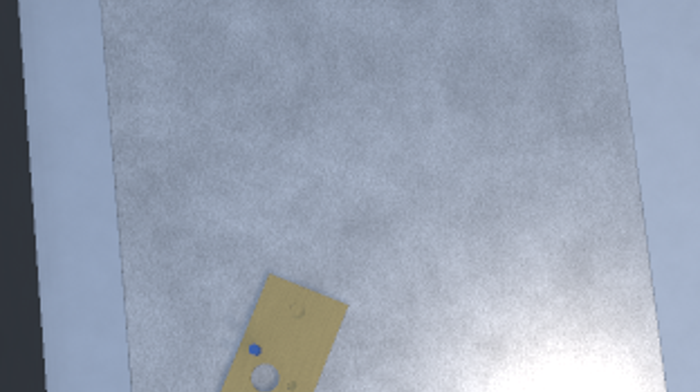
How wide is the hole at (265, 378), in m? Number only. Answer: 0.032
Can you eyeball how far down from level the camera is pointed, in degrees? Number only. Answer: 79
